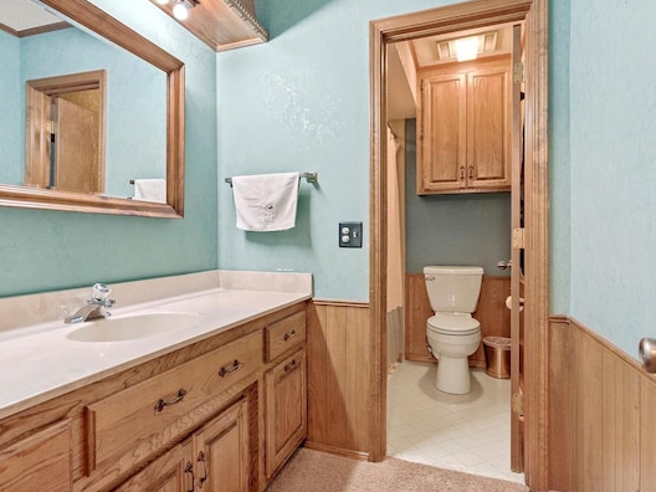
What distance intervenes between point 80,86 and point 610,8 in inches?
68.9

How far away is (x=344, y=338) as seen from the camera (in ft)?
5.97

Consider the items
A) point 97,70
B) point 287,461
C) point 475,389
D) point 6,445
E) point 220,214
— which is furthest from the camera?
point 475,389

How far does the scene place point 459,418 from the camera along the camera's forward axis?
7.34ft

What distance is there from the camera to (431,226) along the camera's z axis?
10.4 ft

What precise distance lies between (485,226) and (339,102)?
1789 mm

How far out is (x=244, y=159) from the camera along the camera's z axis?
6.58 feet

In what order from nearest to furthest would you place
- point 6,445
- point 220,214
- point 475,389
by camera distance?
point 6,445 < point 220,214 < point 475,389

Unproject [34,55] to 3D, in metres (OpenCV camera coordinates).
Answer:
(-0.94, -0.61, 1.16)

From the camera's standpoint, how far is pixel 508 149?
2749 mm

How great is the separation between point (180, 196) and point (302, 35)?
3.36ft

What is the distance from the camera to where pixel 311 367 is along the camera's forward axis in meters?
1.87

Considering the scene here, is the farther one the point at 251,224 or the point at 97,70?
the point at 251,224

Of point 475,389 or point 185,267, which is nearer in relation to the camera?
point 185,267

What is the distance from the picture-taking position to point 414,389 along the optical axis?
8.74 feet

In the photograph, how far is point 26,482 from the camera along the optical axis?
650mm

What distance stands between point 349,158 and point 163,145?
2.86 feet

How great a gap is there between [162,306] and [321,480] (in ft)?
3.37

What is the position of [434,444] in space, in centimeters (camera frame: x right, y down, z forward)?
(55, 103, 195)

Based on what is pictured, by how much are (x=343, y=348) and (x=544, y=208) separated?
1.08m

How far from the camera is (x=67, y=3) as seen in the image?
48.8 inches

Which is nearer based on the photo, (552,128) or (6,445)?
(6,445)

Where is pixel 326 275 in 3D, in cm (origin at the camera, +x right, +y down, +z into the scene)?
(-1, 15, 186)
